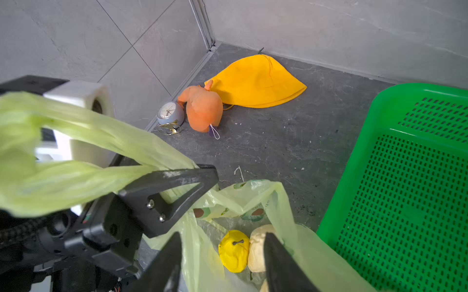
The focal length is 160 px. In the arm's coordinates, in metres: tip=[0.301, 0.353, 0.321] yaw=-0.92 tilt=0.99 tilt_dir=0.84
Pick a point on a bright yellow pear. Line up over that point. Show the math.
Bright yellow pear: pixel (233, 251)
Spot straight below the gripper: (266, 241)
Offset right in the image: about -0.049 m
Offset up in the image: about -0.015 m
Image right, in the arm's axes = (cos(yaw), sin(yaw)) = (cos(-0.92), sin(-0.92)) = (0.606, -0.796)
Image up, in the arm's axes = (-sin(yaw), cos(yaw)) = (0.796, 0.606)
Move = offset right * image right + offset up * image up = -0.049 * (0.606, -0.796) + (-0.015) * (0.796, 0.606) = (-0.042, 0.030) m
Target = tip + move = (0.301, 0.353) + (-0.042, 0.030) = (0.259, 0.383) m
Distance to move = sqrt((-0.042)^2 + 0.030^2) = 0.052 m
Lined up before the move (within 0.02 m)? 0.052 >= 0.02, so no
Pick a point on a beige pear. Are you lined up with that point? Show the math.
Beige pear: pixel (257, 249)
Spot straight below the gripper: (266, 241)
Offset right in the image: about -0.008 m
Offset up in the image: about -0.011 m
Image right, in the arm's axes = (cos(yaw), sin(yaw)) = (cos(-0.92), sin(-0.92)) = (0.606, -0.796)
Image up, in the arm's axes = (-sin(yaw), cos(yaw)) = (0.796, 0.606)
Move = offset right * image right + offset up * image up = -0.008 * (0.606, -0.796) + (-0.011) * (0.796, 0.606) = (-0.014, 0.000) m
Target = tip + move = (0.301, 0.353) + (-0.014, 0.000) = (0.287, 0.353) m
Distance to move = sqrt((-0.014)^2 + 0.000^2) = 0.014 m
Lined up (within 0.02 m)? 0.014 < 0.02, so yes
